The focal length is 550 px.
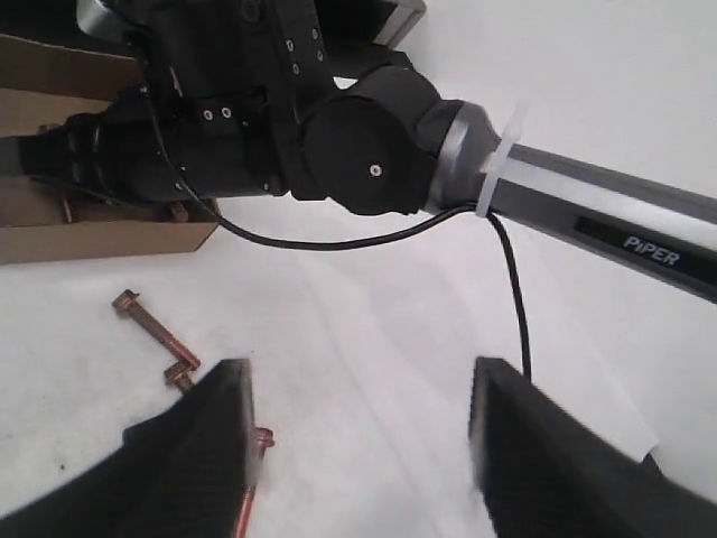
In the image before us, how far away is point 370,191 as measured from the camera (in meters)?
0.267

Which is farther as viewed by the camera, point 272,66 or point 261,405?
point 261,405

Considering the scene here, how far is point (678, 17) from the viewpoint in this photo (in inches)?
22.79

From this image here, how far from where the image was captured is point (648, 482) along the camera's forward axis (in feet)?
0.239

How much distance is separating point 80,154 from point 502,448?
0.318 metres

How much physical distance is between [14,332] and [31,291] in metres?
0.030

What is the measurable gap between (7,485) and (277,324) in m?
0.213

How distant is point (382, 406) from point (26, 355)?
10.92 inches

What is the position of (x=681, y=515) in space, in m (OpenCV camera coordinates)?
(0.037, 0.031, 0.064)

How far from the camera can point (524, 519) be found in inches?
3.50

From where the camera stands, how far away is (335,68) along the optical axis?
0.724 metres

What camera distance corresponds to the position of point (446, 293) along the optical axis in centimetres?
61.9

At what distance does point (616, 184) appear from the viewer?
236 millimetres

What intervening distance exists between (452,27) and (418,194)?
59.2cm

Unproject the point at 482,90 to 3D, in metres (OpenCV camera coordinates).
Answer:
(0.168, -0.211, 0.758)

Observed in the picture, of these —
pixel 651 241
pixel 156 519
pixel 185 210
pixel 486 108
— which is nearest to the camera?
pixel 156 519

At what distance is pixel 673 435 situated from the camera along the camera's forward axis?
2.187ft

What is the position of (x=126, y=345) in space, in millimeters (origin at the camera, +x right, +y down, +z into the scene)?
(-160, 69, 381)

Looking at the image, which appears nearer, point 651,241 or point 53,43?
point 651,241

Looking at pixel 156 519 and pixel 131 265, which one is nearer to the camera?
pixel 156 519

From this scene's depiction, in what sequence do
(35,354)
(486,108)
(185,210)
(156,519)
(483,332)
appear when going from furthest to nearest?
(486,108) > (483,332) > (185,210) > (35,354) > (156,519)

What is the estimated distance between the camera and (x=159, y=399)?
14.80 inches

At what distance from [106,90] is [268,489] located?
1.130 ft
